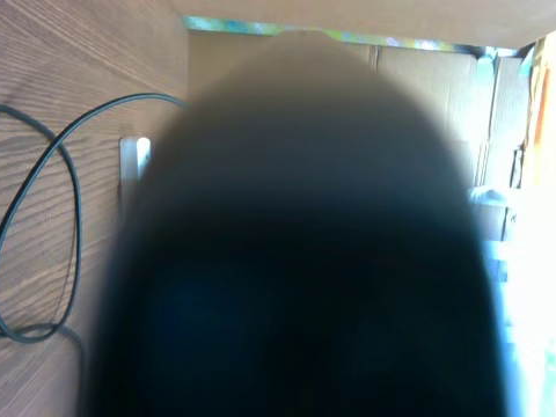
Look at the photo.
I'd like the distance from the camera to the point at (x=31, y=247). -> Approx. 336 millimeters.
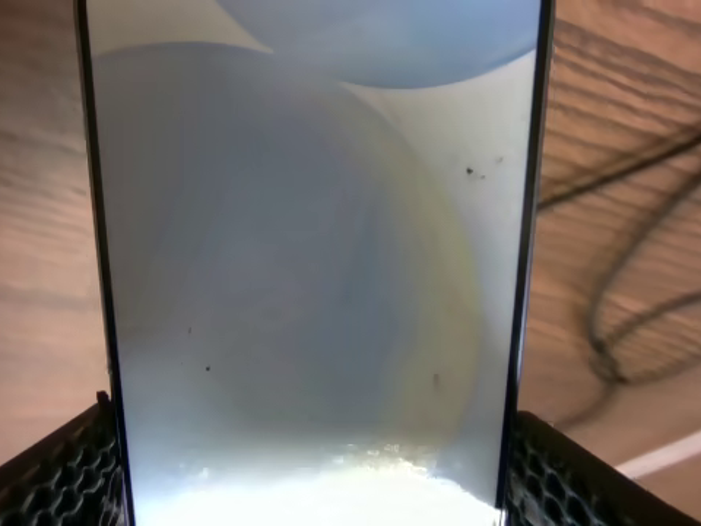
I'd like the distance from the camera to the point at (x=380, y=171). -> Approx. 77 millimeters.
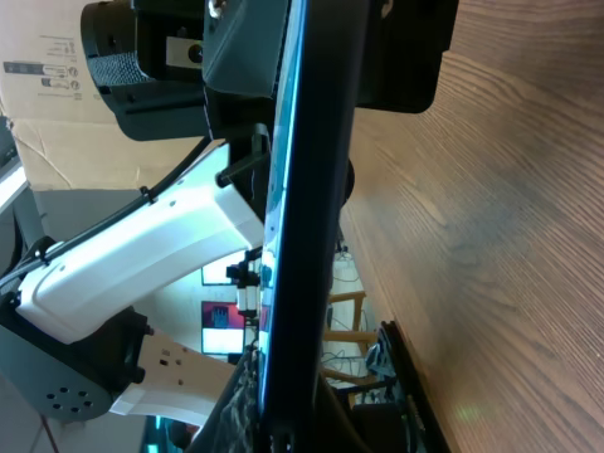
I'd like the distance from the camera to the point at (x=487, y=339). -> Approx. 369 millimeters.
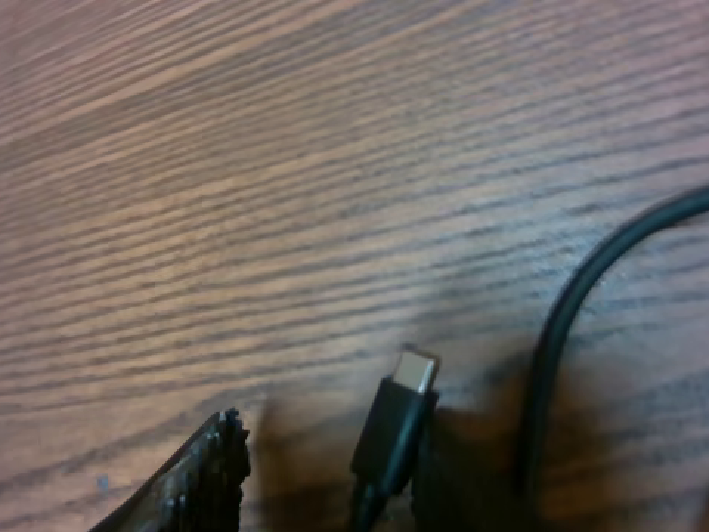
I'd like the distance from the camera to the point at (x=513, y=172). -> Approx. 109 millimeters.
